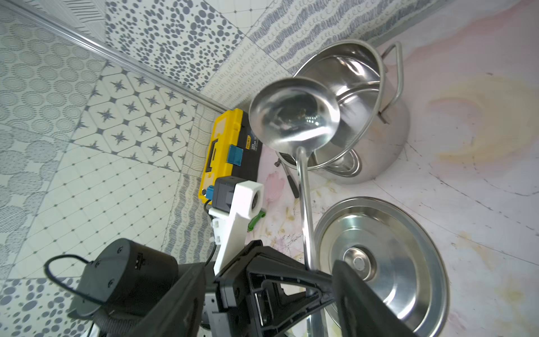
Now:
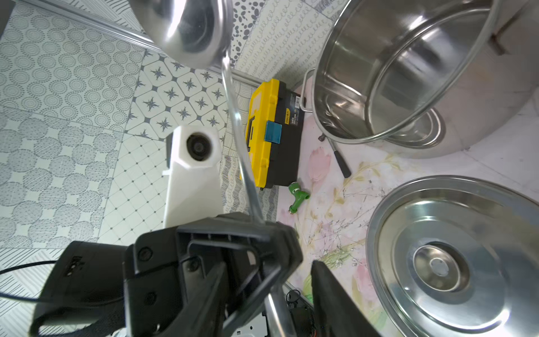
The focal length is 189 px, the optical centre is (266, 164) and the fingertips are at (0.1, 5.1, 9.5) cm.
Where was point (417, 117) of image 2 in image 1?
[344, 154]
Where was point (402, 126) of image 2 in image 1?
[335, 160]
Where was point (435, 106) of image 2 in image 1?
[354, 148]
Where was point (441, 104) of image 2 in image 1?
[357, 147]
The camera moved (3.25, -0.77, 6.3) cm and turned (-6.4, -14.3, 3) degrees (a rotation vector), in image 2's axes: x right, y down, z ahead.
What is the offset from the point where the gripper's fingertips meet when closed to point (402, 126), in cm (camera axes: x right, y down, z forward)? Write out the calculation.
In image 1: (335, 160)
Lens distortion: small
With the camera's turn undone = (335, 160) rotated by (6.4, 14.3, -3) degrees = (395, 131)
Parallax in x = 395 - 402 = -7 px, too small to triangulate
Estimated depth ~ 21.9 cm
Right of the camera ~ 15.8 cm
Down from the camera ~ -4.1 cm
Offset = (right, down, depth) - fingertips = (15.8, -4.1, 21.9) - (0.1, 5.1, 9.5) = (15.7, -9.2, 12.4) cm
Between the fingers? no
